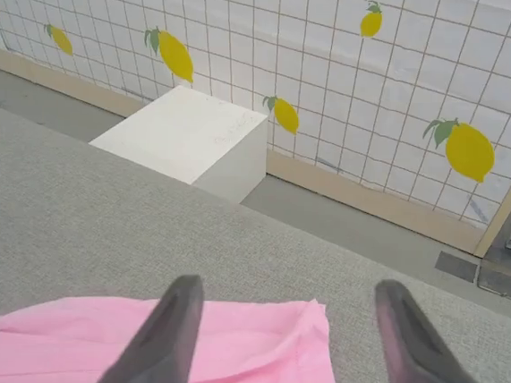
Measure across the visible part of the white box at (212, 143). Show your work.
Physical span ≈ 27.2 cm
Edges: (136, 112), (266, 165)
Span in pixels = sqrt((266 - 136)^2 + (165 - 112)^2) = 140 px
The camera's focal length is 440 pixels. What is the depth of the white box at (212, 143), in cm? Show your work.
Distance = focal length * physical span / span in pixels = 440 * 27.2 / 140 = 85.5 cm
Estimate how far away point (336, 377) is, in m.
0.251
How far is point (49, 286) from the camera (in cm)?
27.9
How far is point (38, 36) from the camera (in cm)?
103.3
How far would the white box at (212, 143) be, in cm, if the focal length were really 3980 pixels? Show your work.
Distance = focal length * physical span / span in pixels = 3980 * 27.2 / 140 = 773.3 cm
